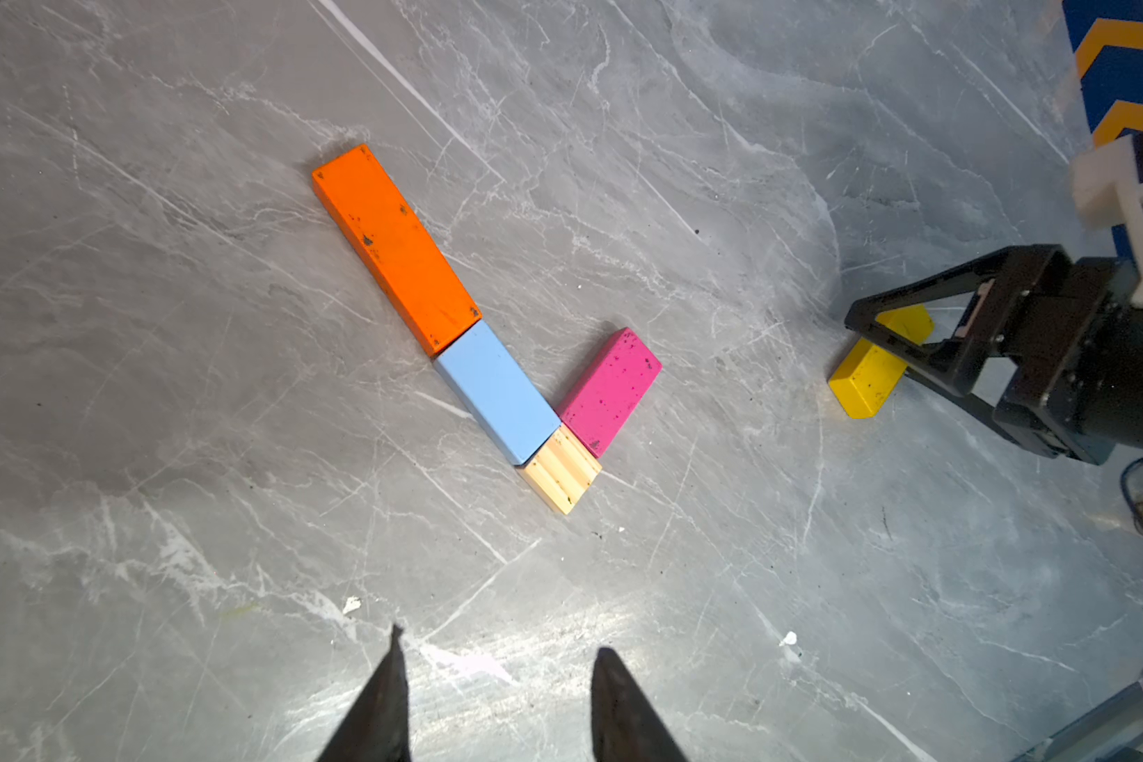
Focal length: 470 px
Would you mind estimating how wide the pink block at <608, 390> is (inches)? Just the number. 1.2
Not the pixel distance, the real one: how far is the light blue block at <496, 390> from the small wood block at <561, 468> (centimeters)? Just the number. 4.7
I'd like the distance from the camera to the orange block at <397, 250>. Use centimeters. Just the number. 20.7
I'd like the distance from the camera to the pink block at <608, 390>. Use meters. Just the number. 0.233
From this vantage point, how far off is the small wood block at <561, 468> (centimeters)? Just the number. 22.1
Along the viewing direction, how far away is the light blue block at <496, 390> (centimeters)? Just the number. 21.4
